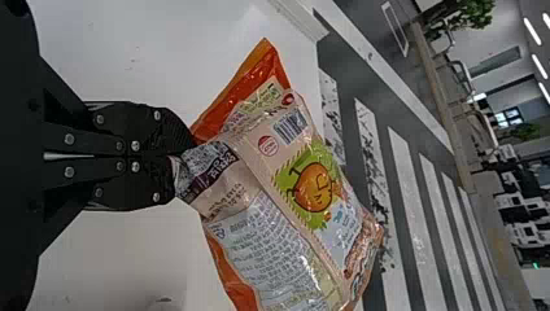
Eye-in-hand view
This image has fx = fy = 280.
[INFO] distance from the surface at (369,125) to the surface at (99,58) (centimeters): 282
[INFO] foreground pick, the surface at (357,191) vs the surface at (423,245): surface at (357,191)
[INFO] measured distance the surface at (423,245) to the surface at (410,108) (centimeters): 235
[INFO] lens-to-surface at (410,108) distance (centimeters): 443
